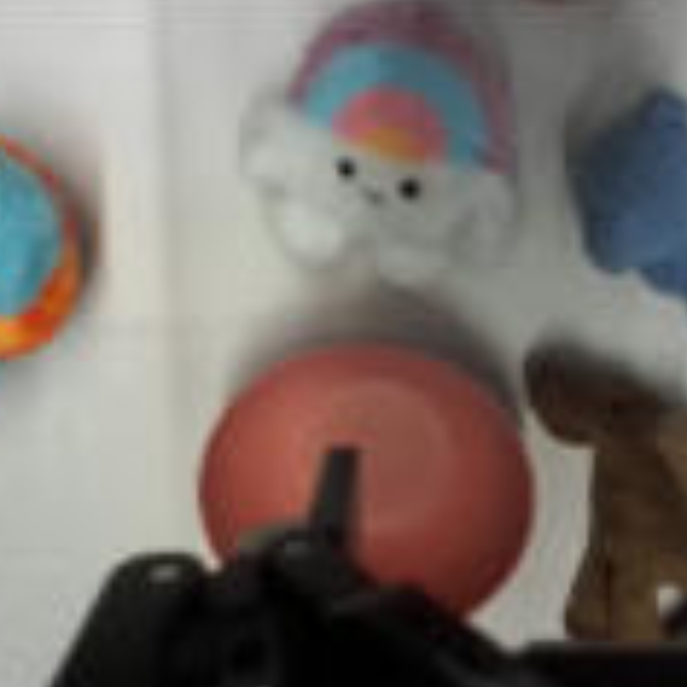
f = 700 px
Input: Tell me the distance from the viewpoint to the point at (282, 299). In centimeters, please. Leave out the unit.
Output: 40.7
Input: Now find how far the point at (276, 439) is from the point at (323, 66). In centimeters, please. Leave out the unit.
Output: 20.3
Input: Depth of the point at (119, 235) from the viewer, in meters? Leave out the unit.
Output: 0.409
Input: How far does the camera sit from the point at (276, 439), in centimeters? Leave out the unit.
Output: 41.0
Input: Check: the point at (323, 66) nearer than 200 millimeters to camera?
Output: nope
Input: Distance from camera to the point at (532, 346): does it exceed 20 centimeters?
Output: yep
